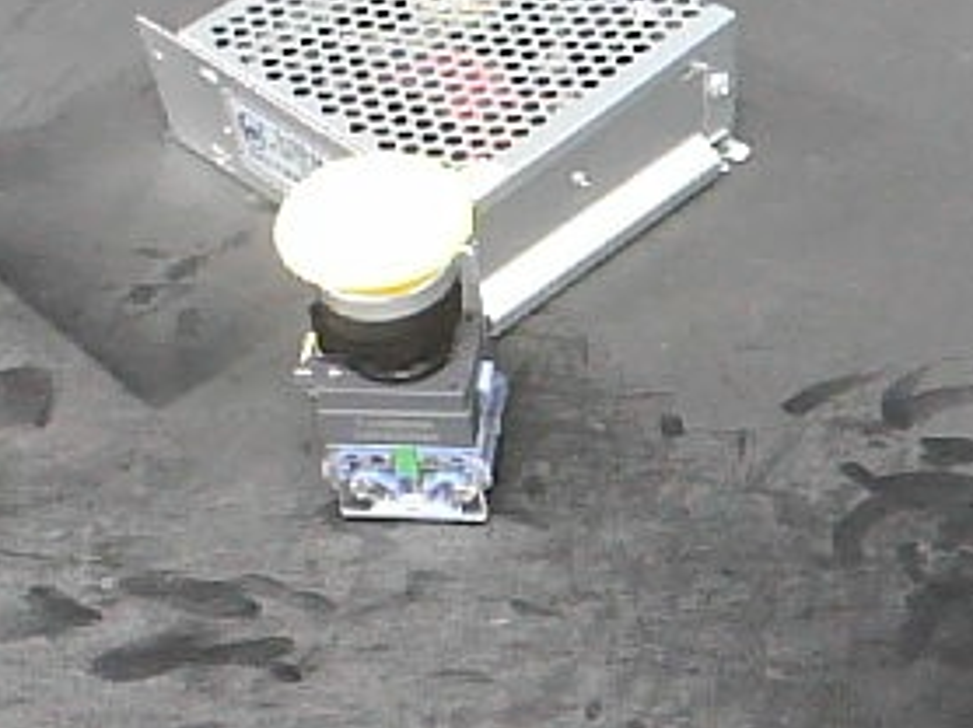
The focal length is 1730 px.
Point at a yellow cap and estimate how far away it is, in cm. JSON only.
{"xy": [376, 225], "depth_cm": 33.2}
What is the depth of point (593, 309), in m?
0.42
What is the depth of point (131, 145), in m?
0.48
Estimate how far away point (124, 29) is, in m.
0.52
